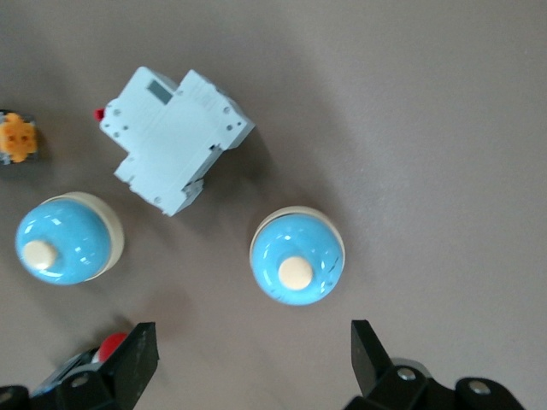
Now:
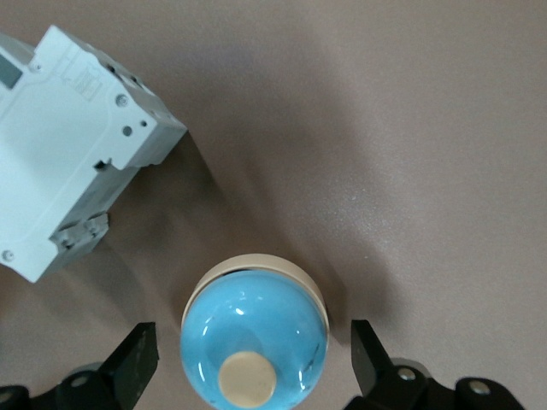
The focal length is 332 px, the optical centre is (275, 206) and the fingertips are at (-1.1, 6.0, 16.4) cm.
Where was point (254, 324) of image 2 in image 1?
[299, 243]
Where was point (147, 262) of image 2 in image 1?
[226, 212]
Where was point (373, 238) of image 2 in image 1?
[374, 196]
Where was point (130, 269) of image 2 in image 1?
[215, 216]
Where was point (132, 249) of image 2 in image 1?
[216, 203]
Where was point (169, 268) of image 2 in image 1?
[240, 216]
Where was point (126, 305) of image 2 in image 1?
[211, 239]
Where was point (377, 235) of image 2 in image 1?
[377, 194]
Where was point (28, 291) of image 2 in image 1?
[148, 228]
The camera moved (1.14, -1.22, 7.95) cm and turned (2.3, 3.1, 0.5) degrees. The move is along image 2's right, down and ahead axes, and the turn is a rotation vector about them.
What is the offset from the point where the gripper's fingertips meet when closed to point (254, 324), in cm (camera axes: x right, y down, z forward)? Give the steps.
Same point in image 1: (299, 243)
Lens distortion: small
With the camera's turn undone = (299, 243) rotated by (-2.3, -3.1, -0.5) degrees = (281, 256)
Disparity in y = 256 - 324 = -68 px
Pixels from centre = 256 - 206 = 50 px
Depth = (focal length * move down - pixels from centre * move ahead) / disparity = (332 * (-1.22) - 50 * 7.95) / (-68) = (-405.04 - 397.5) / (-68) = -802.54 / (-68) = 11.8 cm
Right of the camera = (x - centre x) * depth / focal length = (254 - 275) * 11.8 / 332 = -0.7 cm
Down from the camera = (y - centre y) * depth / focal length = (324 - 206) * 11.8 / 332 = 4.2 cm
Offset = (right, down, depth) - fingertips = (-0.7, 4.2, 11.8) - (-1.1, 6.0, 16.4) = (0.4, -1.8, -4.6) cm
Between the fingers? no
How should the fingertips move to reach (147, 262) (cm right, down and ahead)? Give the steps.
Same point in image 1: (226, 212)
Lens distortion: small
With the camera's turn undone = (226, 212) rotated by (-2.3, -3.1, -0.5) degrees = (207, 226)
Disparity in x = 207 - 147 = 60 px
Pixels from centre = 207 - 275 = -68 px
Depth = (focal length * move right - pixels from centre * move ahead) / disparity = (332 * 1.14 - (-68) * 7.95) / 60 = (378.48 - (-540.6)) / 60 = 919.08 / 60 = 15.3 cm
Right of the camera = (x - centre x) * depth / focal length = (147 - 275) * 15.3 / 332 = -5.9 cm
Down from the camera = (y - centre y) * depth / focal length = (262 - 206) * 15.3 / 332 = 2.6 cm
Offset = (right, down, depth) - fingertips = (-5.9, 2.6, 15.3) - (-1.1, 6.0, 16.4) = (-4.8, -3.4, -1.1) cm
Between the fingers? no
